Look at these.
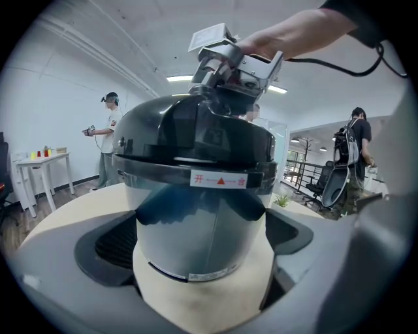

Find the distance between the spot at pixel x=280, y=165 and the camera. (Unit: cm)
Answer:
about 362 centimeters
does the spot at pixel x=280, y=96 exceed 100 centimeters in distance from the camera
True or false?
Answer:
true
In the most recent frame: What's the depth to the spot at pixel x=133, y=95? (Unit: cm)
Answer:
about 237 centimeters
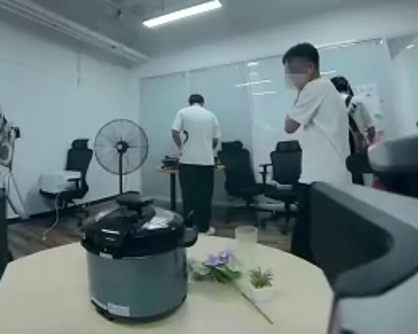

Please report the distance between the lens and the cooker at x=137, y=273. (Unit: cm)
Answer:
about 54 centimeters
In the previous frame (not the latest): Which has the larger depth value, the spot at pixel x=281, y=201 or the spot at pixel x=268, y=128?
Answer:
the spot at pixel x=268, y=128
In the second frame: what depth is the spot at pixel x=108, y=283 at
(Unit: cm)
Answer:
about 53 centimeters
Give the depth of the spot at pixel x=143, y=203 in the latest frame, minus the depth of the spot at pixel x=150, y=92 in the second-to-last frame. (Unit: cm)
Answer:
-207 centimeters
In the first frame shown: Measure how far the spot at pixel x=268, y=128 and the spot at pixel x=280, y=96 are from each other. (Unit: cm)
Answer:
about 161 centimeters
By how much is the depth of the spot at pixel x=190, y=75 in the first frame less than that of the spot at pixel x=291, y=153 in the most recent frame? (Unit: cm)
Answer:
136 centimeters
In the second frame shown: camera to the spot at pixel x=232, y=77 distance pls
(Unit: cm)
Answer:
about 403 centimeters
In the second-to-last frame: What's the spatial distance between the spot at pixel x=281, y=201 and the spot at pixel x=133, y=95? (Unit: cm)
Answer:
about 421 centimeters
